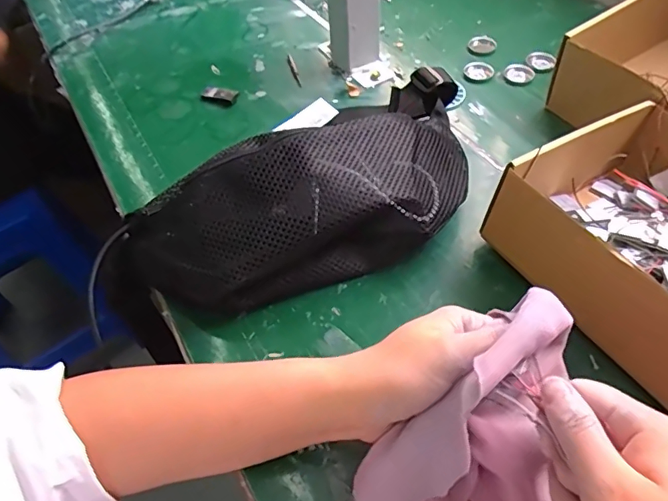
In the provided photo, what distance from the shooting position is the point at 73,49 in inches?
24.40

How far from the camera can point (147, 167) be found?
46.3cm

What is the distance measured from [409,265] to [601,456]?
20.9 centimetres

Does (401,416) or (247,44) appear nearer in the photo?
(401,416)

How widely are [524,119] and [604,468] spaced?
39.0 centimetres

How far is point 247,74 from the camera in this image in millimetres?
556

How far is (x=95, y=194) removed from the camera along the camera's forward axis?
1029mm

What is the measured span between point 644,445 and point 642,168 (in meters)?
0.297

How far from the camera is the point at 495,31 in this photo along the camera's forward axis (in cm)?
60.4

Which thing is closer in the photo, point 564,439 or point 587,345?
point 564,439

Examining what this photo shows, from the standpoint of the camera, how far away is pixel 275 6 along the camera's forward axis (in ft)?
2.156

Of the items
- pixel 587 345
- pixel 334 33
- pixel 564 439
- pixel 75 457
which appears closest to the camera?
pixel 564 439

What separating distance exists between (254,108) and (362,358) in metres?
0.348

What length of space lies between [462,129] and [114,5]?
53.7 cm

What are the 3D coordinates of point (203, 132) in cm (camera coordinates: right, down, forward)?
(-13.3, -12.0, 50.2)

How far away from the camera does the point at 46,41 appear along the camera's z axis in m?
0.629

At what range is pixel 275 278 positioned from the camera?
348mm

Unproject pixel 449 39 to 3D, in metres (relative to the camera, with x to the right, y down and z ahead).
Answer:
(0.140, -0.254, 0.596)

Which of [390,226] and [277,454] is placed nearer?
[277,454]

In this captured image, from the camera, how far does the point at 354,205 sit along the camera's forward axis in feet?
1.113

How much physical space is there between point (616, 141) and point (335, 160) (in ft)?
0.769

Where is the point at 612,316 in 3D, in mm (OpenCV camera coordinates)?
(168, 39, 300)

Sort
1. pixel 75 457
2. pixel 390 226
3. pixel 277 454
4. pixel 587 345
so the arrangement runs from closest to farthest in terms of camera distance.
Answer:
pixel 75 457
pixel 277 454
pixel 587 345
pixel 390 226
